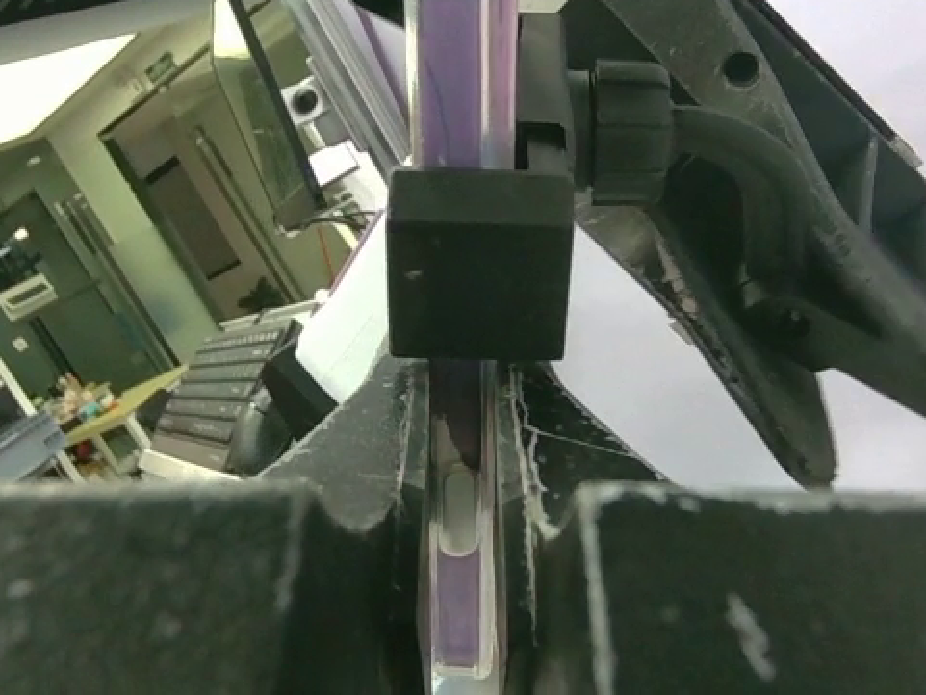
How far must the fingertips go to be at the black clamp block near x=478, y=222?
1. 5cm
2. 2cm
Answer: 1. 5cm
